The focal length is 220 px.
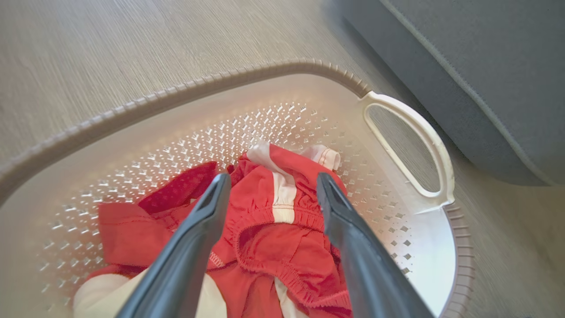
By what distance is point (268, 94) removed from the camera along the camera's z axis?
0.645ft

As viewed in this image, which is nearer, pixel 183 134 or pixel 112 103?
pixel 183 134

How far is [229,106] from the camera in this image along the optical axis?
188 millimetres

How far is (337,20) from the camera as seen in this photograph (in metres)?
0.504

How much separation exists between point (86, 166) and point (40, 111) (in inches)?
9.18

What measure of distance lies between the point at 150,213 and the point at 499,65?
17.65 inches

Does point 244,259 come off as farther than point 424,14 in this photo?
No

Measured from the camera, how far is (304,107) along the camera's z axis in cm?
21.9

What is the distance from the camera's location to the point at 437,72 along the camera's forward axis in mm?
325

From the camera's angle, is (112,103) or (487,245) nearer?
(112,103)

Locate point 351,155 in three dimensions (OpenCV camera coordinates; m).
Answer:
(0.074, 0.004, 0.226)

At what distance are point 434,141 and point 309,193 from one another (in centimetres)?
11.7

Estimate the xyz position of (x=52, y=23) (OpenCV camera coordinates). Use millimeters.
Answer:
(-352, -198, 311)

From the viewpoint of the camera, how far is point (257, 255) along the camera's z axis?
8.00 inches

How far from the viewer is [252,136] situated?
0.779ft

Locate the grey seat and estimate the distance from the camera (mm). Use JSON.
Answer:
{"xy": [486, 66], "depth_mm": 275}

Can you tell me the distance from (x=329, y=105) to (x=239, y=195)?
5.13 inches

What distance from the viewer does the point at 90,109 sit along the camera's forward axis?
0.284 metres
